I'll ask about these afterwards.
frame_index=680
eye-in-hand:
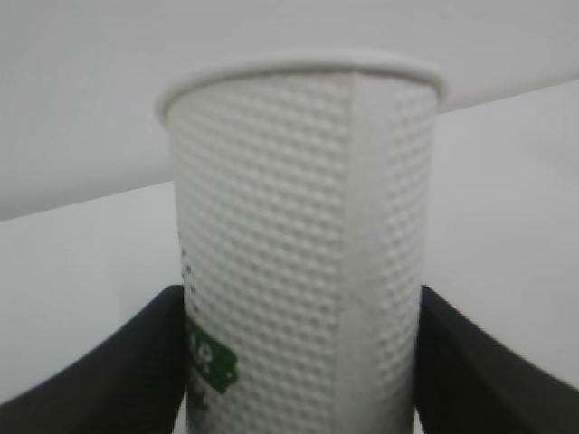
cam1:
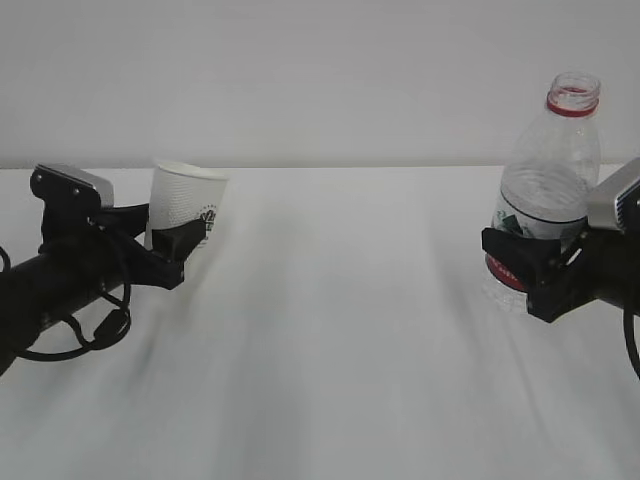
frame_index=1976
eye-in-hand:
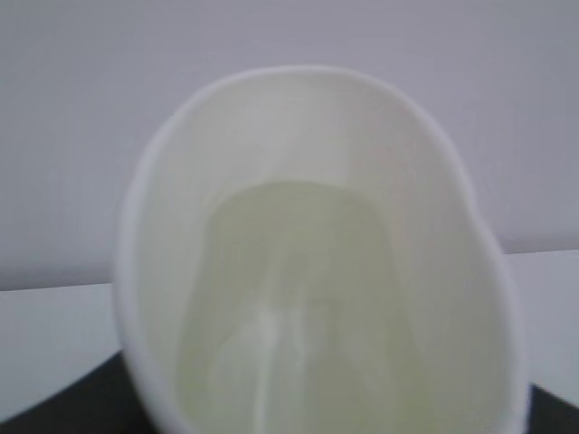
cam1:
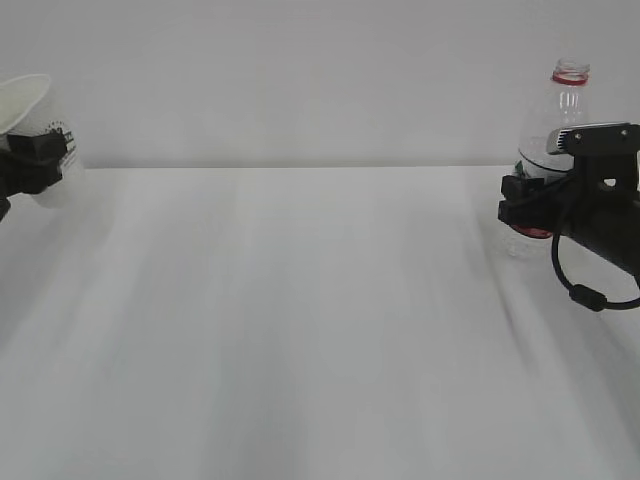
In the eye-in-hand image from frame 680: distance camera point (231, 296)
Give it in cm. 8.0 cm
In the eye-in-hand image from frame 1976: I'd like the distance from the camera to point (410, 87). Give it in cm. 30.4 cm
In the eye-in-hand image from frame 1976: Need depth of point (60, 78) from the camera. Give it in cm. 26.3 cm
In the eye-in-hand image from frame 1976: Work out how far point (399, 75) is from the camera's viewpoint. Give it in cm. 29.6 cm
